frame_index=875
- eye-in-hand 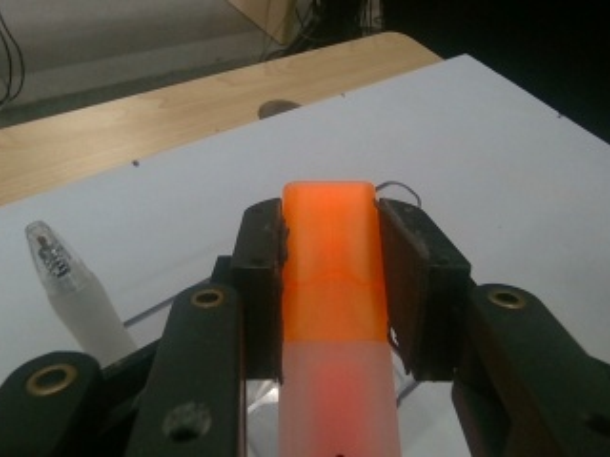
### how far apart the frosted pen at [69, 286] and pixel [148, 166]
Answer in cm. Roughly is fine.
22 centimetres.

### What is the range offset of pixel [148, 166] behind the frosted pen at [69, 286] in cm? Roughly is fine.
20 centimetres.

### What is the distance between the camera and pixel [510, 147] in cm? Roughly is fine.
38 centimetres.

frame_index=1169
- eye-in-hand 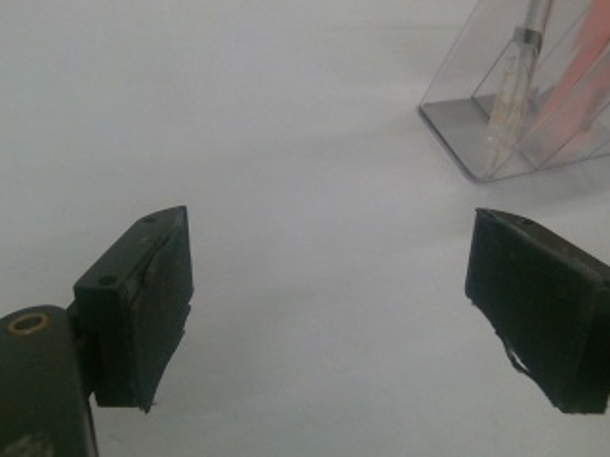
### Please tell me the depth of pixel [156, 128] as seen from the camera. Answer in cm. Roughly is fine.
18 centimetres.

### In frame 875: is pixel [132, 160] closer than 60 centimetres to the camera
Yes.

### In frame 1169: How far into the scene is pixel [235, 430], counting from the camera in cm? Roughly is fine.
12 centimetres.

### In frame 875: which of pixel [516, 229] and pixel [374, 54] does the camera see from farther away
Pixel [374, 54].

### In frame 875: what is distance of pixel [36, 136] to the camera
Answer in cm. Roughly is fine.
31 centimetres.

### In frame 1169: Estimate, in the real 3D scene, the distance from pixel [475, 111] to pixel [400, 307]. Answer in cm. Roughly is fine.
12 centimetres.

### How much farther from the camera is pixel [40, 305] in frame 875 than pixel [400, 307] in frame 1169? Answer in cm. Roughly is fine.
5 centimetres.

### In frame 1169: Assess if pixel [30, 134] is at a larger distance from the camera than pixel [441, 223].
No.

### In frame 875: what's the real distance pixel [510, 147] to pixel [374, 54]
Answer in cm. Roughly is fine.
20 centimetres.

